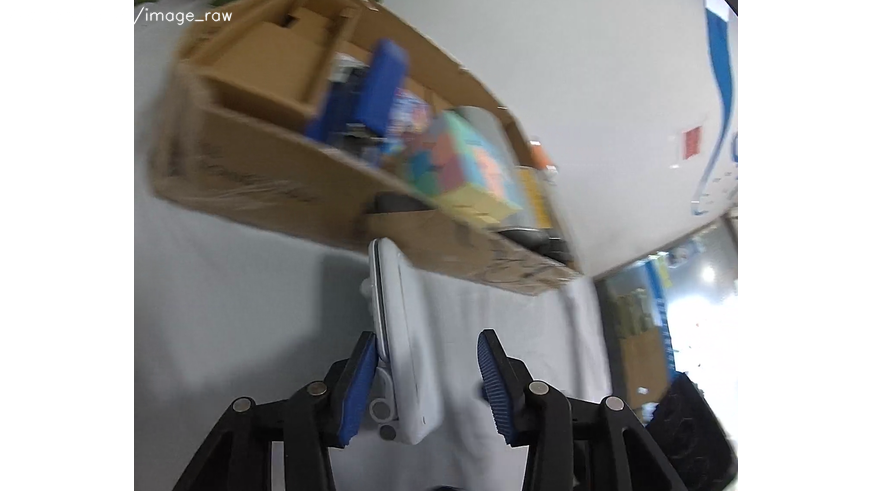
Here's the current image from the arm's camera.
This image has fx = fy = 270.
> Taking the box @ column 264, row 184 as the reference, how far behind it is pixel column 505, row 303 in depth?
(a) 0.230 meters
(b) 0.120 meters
a
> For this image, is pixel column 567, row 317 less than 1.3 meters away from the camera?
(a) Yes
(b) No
a
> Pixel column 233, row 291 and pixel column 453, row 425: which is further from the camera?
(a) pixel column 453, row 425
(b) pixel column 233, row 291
a
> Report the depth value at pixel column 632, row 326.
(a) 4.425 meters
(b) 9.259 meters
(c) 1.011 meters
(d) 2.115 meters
d
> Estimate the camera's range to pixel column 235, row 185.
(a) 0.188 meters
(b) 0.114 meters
b
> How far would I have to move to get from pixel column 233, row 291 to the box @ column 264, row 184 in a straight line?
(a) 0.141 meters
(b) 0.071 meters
b
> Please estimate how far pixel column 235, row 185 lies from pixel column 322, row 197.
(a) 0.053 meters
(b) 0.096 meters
a
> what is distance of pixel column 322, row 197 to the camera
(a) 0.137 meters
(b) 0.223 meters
a
